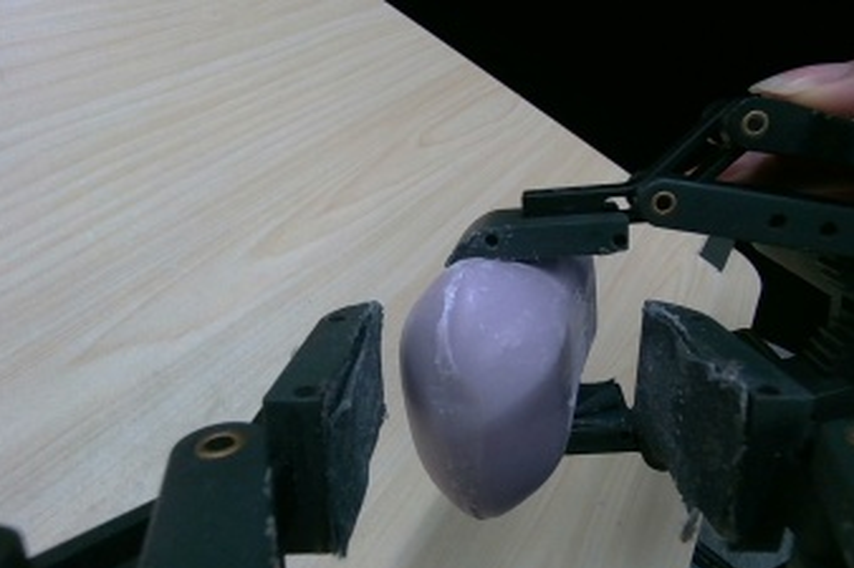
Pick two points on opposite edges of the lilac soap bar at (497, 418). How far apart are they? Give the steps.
Real span ≈ 5.2 cm
Edge pixels: (497, 261), (497, 516)
Span in pixels = 516 − 261 = 255 px
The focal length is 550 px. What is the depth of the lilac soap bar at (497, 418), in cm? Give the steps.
Distance = focal length × real span ÷ span in pixels = 550 × 5.2 ÷ 255 = 11.2 cm
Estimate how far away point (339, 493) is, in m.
0.074
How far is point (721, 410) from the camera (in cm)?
7.6
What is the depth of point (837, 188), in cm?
12.0
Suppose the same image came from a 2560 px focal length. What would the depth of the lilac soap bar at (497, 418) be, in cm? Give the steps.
Distance = focal length × real span ÷ span in pixels = 2560 × 5.2 ÷ 255 = 52.2 cm
